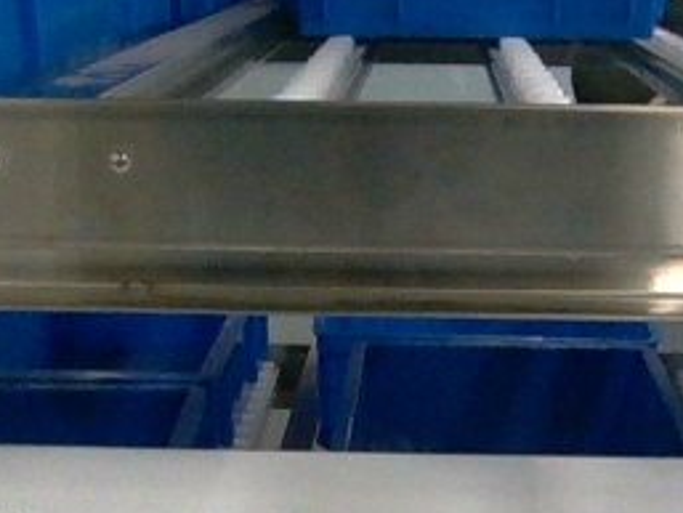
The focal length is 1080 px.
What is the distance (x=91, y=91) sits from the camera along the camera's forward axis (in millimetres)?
589

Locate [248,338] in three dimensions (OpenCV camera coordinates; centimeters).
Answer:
(-11.2, 10.3, 132.9)

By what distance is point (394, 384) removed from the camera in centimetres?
120.7

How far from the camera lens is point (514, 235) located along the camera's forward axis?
0.492 m

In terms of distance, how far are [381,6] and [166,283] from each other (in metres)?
0.505

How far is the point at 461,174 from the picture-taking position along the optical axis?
484 millimetres

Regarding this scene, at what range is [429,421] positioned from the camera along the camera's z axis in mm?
1221

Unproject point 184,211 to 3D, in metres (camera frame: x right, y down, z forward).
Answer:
(-0.070, -0.019, 0.495)

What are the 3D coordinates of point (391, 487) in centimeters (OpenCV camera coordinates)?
(2.5, 11.6, 53.0)

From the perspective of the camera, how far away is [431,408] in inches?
47.88

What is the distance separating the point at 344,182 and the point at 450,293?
7.2cm

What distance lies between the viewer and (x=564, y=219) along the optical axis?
0.488 metres

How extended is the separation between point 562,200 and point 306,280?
122mm

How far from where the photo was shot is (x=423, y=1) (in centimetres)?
94.1

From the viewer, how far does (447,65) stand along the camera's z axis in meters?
0.958
